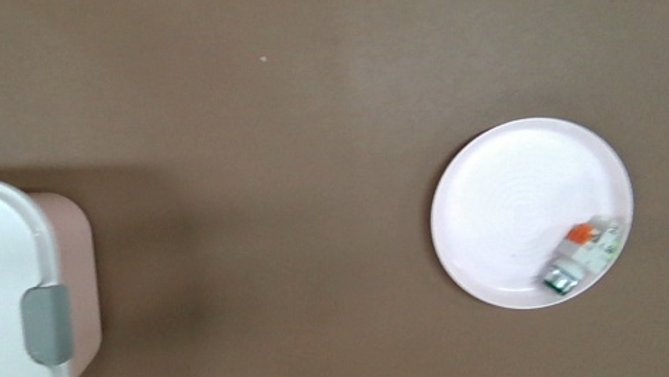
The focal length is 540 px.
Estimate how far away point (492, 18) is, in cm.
49.6
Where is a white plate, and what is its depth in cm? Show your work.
Position in the image: (532, 178)
Endpoints: (487, 300), (576, 123)
Span in the image = sqrt((576 - 487)^2 + (300 - 123)^2) = 198 px
True span ≈ 18.6 cm
Distance = focal length * true span / span in the image = 540 * 18.6 / 198 = 50.7 cm
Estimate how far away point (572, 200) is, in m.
0.517
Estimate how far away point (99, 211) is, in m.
0.571
